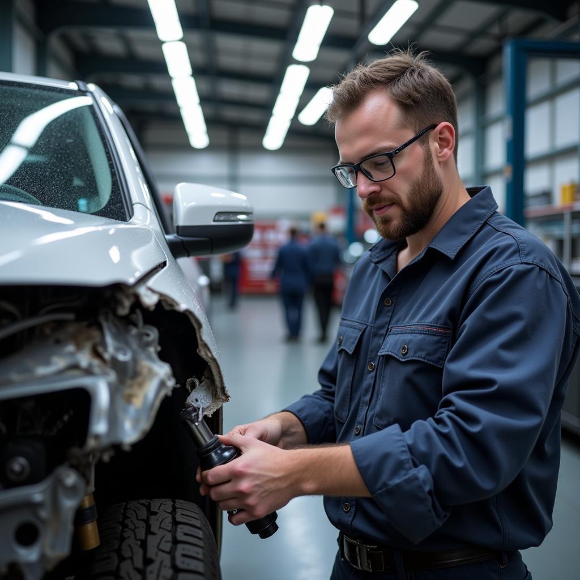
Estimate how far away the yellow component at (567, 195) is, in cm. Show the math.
Opposite edges: (568, 183), (568, 205)
True size ≈ 19.9 cm
Apparent size = 205 - 183 = 22 px
Focal length ≈ 550 px
Depth = focal length * true size / apparent size = 550 * 19.9 / 22 = 497.5 cm
